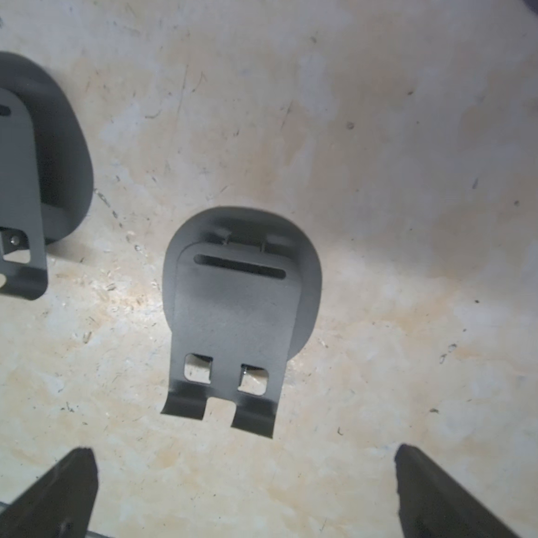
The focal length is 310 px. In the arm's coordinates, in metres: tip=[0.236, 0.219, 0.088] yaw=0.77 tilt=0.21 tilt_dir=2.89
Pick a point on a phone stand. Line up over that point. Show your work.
Phone stand: at (234, 317)
Where the gripper would land: (262, 349)
Error right in the image ≈ -0.014 m
Error up in the image ≈ 0.016 m
Image right, in the arm's axes = (cos(yaw), sin(yaw)) = (cos(0.77), sin(0.77)) = (0.718, 0.696)
Image up, in the arm's axes = (-sin(yaw), cos(yaw)) = (-0.696, 0.718)
Move = error right × image right + error up × image up = -0.014 × (0.718, 0.696) + 0.016 × (-0.696, 0.718) = (-0.021, 0.002) m
New position = tip + move = (0.236, 0.219) + (-0.021, 0.002) = (0.215, 0.221) m
Length of the move = √((-0.021)² + 0.002²) = 0.021 m
Already lined up (within 0.02 m)? 0.021 ≥ 0.02, so no
